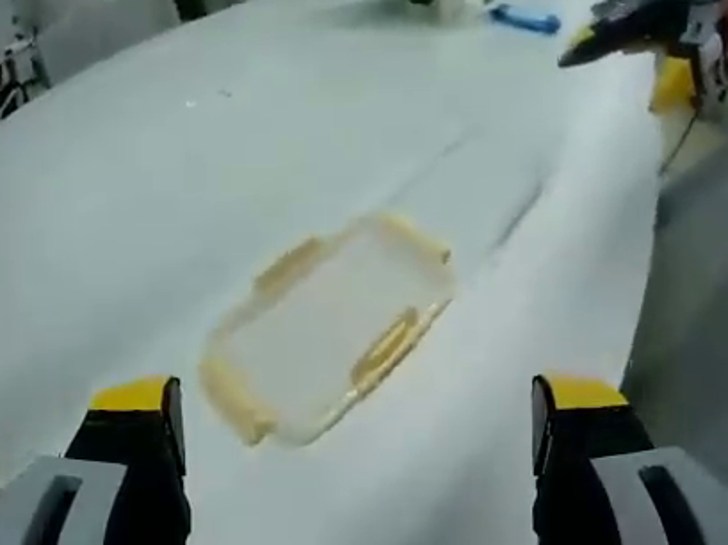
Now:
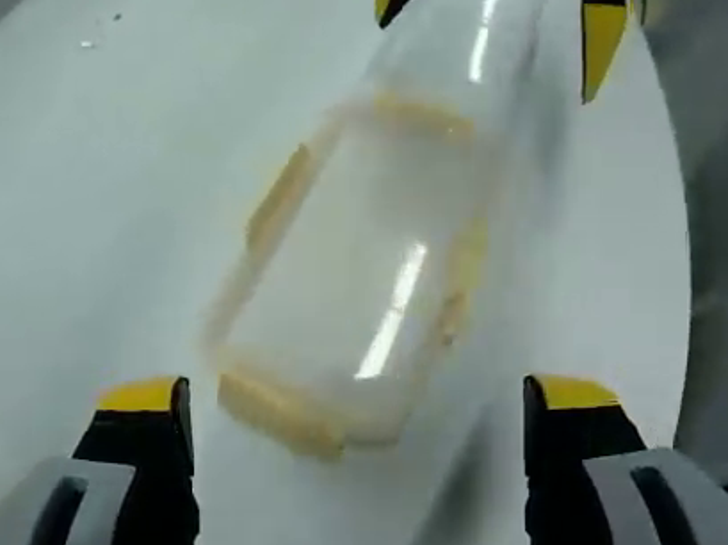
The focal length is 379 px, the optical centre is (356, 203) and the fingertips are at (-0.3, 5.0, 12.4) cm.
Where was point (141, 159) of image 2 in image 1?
[205, 207]
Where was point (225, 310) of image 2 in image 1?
[223, 328]
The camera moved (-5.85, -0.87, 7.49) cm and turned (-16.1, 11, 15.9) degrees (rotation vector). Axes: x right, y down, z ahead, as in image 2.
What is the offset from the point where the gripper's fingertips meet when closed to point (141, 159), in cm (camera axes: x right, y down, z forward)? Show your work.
Same point in image 1: (205, 207)
Lens distortion: too large to triangulate
Depth ≈ 23.2 cm
Right of the camera ≈ -15.0 cm
Down from the camera ≈ -3.1 cm
Offset = (right, down, depth) - fingertips = (-15.0, -3.1, 23.2) - (-0.3, 5.0, 12.4) = (-14.7, -8.1, 10.8) cm
If I closed now, would that point be between the fingertips? no
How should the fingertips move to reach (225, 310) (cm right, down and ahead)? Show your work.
Same point in image 1: (223, 328)
Lens distortion: too large to triangulate
Depth ≈ 18.0 cm
Right of the camera ≈ -6.7 cm
Down from the camera ≈ 5.5 cm
Offset = (right, down, depth) - fingertips = (-6.7, 5.5, 18.0) - (-0.3, 5.0, 12.4) = (-6.4, 0.5, 5.6) cm
If I closed now, would that point be between the fingertips? no
